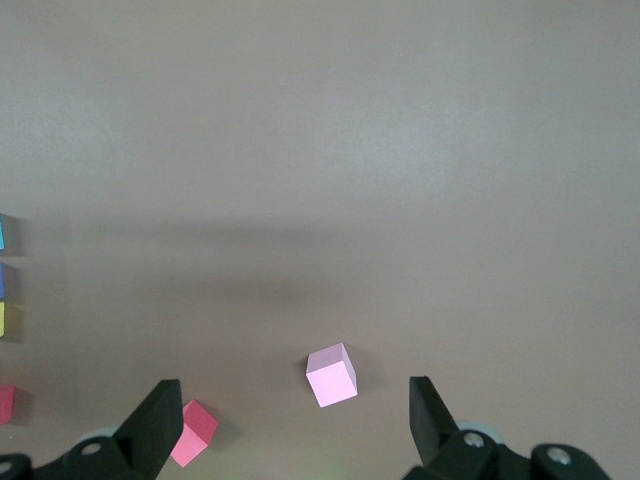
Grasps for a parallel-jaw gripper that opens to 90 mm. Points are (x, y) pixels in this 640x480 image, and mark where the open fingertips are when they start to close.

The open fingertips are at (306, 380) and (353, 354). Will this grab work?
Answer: Yes

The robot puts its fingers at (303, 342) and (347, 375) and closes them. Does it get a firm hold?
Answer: No

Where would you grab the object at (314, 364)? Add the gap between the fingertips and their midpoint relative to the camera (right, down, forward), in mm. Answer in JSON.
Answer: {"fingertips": [[303, 367], [360, 375]], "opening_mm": 89, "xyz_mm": [15, 202, 602]}

